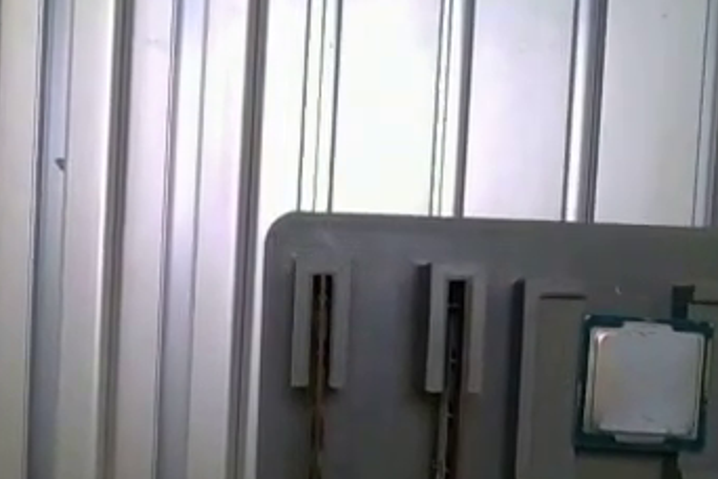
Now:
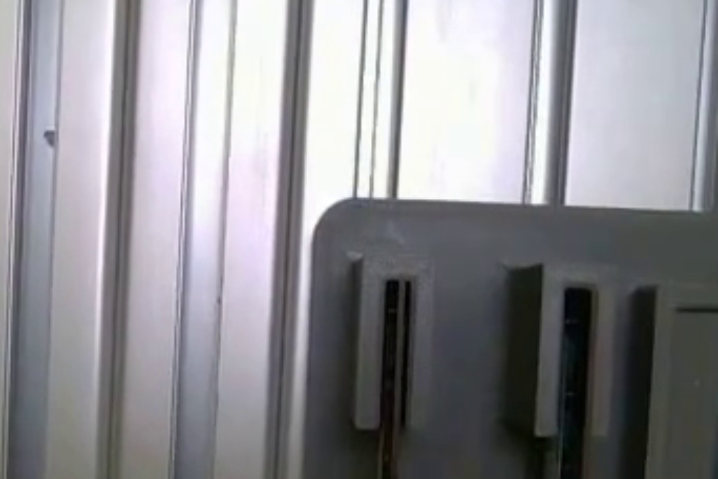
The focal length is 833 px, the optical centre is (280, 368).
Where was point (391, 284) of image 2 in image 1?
[316, 278]
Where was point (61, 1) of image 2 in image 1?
[69, 57]
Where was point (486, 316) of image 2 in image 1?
[398, 302]
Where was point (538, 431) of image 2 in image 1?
[428, 388]
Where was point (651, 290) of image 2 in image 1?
[522, 282]
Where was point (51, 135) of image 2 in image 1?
[62, 162]
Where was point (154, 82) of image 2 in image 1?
[142, 121]
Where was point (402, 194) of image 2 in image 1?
[335, 207]
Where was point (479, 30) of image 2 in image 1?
[395, 79]
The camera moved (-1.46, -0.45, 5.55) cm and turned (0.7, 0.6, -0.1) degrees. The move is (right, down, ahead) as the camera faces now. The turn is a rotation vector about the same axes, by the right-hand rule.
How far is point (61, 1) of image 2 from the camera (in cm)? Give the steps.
Match in image 1: (69, 57)
Lens distortion: small
With the camera's turn undone = (69, 57) rotated by (-0.7, -0.6, 0.1) degrees = (61, 67)
Shift in y = 67 − 1 = 66 px
Pixels from centre = 67 − 368 = -301 px
Depth = (focal length × move down − pixels from centre × move ahead) / shift = (833 × (-0.45) − (-301) × 5.55) / 66 = (-374.85 − (-1670.55)) / 66 = 1295.7 / 66 = 19.6 cm
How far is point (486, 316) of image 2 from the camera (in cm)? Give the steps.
Match in image 1: (398, 302)
Lens distortion: small
With the camera's turn undone = (398, 302) rotated by (-0.7, -0.6, 0.1) degrees = (389, 313)
Shift in x = 389 − 486 = -97 px
Pixels from centre = 389 − 280 = 109 px
Depth = (focal length × move right − pixels from centre × move ahead) / shift = (833 × (-1.46) − 109 × 5.55) / (-97) = (-1216.18 − 604.95) / (-97) = -1821.13 / (-97) = 18.8 cm
